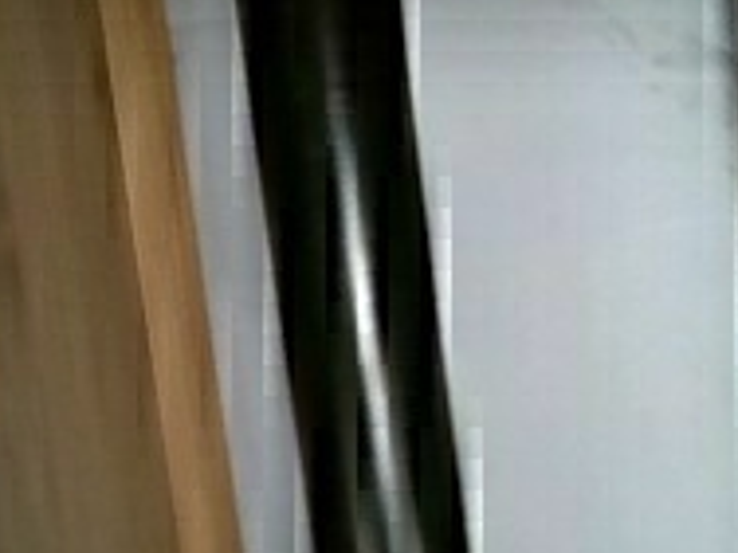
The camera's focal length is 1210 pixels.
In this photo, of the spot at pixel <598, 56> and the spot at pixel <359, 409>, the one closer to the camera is the spot at pixel <359, 409>.
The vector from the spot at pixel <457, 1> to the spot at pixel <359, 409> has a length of 108 millimetres.
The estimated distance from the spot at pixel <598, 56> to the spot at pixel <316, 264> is 102 millimetres.
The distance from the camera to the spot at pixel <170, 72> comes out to 236 millimetres.
